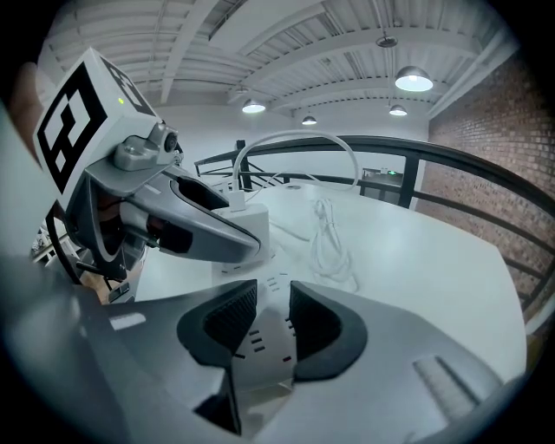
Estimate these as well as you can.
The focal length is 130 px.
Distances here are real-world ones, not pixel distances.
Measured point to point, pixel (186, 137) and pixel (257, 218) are 4024 mm apart.
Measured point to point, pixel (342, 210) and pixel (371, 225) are 89 mm apart.
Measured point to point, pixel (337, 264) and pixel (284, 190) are 407 mm apart.
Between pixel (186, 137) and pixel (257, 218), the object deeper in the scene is pixel (186, 137).
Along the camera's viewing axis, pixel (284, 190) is 514 mm out.
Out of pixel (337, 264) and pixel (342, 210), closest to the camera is pixel (337, 264).
